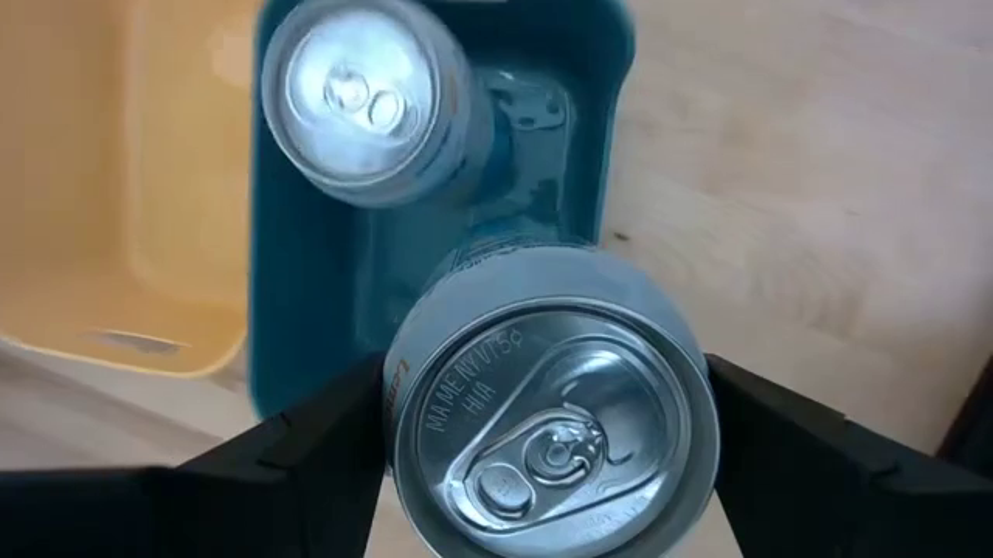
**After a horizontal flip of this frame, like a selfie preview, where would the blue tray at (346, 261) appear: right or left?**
right

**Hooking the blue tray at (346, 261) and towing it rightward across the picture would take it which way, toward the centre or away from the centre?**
toward the centre

